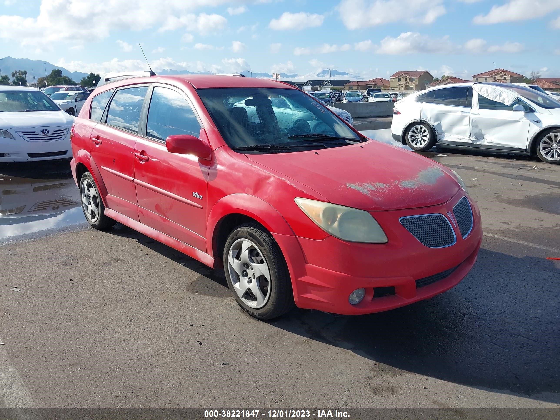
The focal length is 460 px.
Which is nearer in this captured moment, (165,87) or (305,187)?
(305,187)

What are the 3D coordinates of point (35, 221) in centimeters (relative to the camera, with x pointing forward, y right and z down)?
(589, -315, 14)

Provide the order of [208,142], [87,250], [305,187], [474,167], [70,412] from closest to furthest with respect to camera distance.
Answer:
[70,412] → [305,187] → [208,142] → [87,250] → [474,167]

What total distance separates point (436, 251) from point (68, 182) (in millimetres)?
7235

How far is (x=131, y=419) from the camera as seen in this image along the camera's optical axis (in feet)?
7.86

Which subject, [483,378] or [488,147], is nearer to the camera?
[483,378]

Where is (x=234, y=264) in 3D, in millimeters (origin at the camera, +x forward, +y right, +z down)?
(3410, -340, 405)

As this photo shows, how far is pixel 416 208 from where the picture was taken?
3.00 meters

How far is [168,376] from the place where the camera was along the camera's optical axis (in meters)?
2.75

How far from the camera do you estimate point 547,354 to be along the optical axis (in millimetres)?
2918

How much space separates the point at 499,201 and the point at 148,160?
205 inches

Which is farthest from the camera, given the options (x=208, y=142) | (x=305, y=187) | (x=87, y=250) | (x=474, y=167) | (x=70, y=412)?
(x=474, y=167)

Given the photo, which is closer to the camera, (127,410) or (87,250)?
(127,410)

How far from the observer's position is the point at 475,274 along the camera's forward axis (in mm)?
4188

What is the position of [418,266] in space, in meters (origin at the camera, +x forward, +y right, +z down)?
(2.90, 0.88, 0.36)

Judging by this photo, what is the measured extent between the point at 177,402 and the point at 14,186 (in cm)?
696

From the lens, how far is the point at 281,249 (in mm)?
2984

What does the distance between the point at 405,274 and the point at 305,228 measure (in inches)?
27.1

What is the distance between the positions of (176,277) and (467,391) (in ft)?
8.43

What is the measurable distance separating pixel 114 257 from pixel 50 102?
7.56 meters

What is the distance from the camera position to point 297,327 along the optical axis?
10.8ft

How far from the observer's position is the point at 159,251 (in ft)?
15.8

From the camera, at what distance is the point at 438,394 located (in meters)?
2.56
